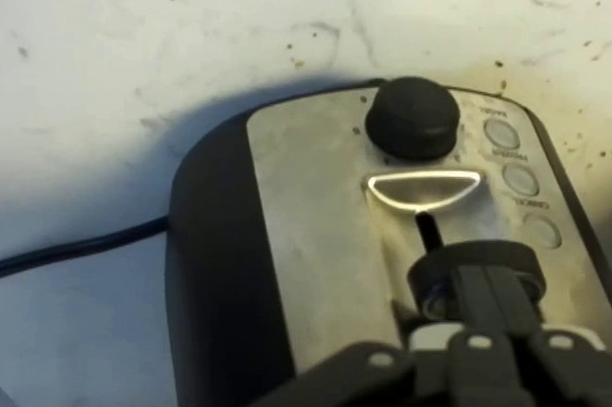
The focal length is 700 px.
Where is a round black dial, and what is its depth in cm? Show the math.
Pixel: (414, 119)
Opposite edges: (372, 104), (456, 136)
Apparent size = √((456 - 372)² + (136 - 104)²) = 90 px
True size ≈ 2.8 cm
Distance from the camera = focal length · true size / apparent size = 700 · 2.8 / 90 = 21.8 cm
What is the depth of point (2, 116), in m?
0.235
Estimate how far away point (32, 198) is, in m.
0.268
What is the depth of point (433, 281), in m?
0.188
